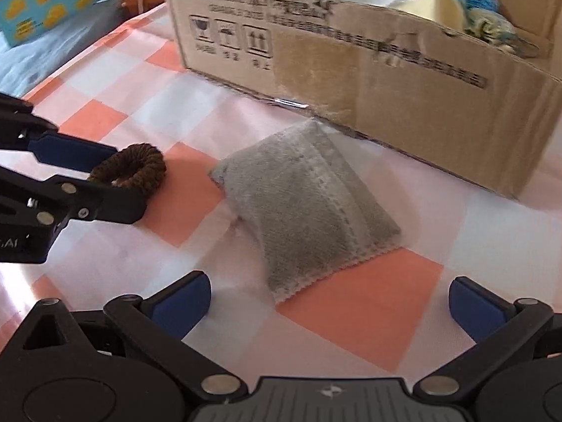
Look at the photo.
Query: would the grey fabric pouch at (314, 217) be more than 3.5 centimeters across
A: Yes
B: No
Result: A: Yes
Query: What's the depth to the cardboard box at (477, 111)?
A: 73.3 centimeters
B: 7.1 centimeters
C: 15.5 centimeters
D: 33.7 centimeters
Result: C: 15.5 centimeters
